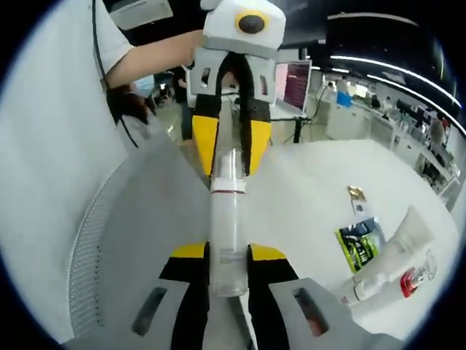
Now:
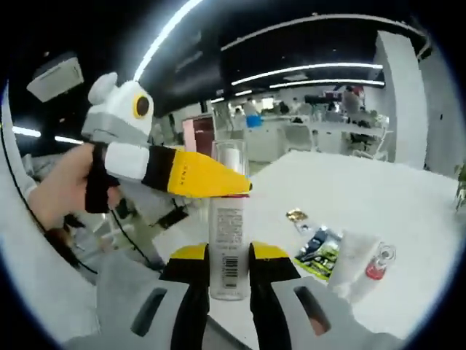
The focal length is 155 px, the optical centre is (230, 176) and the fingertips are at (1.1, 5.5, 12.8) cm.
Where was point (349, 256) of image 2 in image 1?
[401, 244]
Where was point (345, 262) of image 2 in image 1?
[392, 251]
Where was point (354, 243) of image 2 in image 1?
[415, 230]
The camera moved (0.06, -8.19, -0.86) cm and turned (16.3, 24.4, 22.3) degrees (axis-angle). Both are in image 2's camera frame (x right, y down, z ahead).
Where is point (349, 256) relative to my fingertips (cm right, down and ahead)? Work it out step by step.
In image 1: (401, 244)
Lens distortion: too large to triangulate
Estimated depth ≈ 15.7 cm
Right of the camera ≈ 17.8 cm
Down from the camera ≈ 12.0 cm
Offset = (right, down, depth) - fingertips = (17.8, 12.0, 15.7) - (1.1, 5.5, 12.8) = (16.7, 6.5, 2.9) cm
If I closed now, would that point be between the fingertips? no
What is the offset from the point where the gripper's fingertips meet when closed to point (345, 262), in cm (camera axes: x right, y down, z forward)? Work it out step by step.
In image 1: (392, 251)
Lens distortion: too large to triangulate
Estimated depth ≈ 16.2 cm
Right of the camera ≈ 17.8 cm
Down from the camera ≈ 13.4 cm
Offset = (right, down, depth) - fingertips = (17.8, 13.4, 16.2) - (1.1, 5.5, 12.8) = (16.7, 7.9, 3.4) cm
If I closed now, would that point be between the fingertips? no
